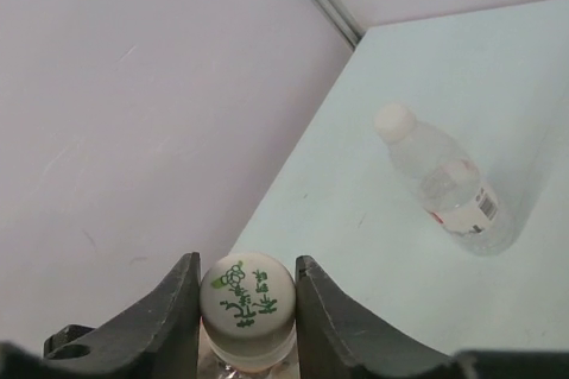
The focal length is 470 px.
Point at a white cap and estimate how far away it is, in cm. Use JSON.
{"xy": [246, 288], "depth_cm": 13.6}
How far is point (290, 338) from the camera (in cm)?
13.8
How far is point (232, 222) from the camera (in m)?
0.923
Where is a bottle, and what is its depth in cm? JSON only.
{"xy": [434, 168], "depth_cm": 41.8}
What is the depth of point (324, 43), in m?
0.951
